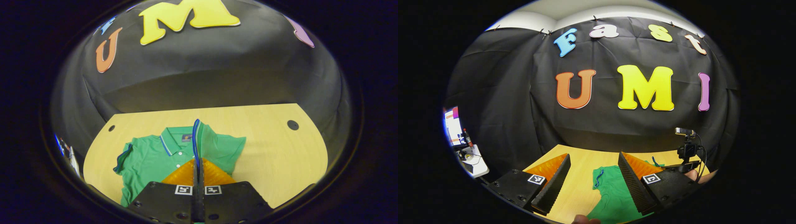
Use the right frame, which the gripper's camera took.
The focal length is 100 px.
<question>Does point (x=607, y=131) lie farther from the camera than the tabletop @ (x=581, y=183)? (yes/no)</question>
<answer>yes</answer>
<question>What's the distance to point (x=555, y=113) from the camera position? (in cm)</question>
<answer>64</answer>
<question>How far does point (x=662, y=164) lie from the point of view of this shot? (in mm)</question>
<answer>397</answer>
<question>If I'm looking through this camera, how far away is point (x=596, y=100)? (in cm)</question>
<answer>56</answer>
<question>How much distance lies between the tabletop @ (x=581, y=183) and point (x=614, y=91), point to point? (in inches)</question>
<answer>22</answer>
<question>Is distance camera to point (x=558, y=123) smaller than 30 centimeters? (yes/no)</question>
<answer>no</answer>
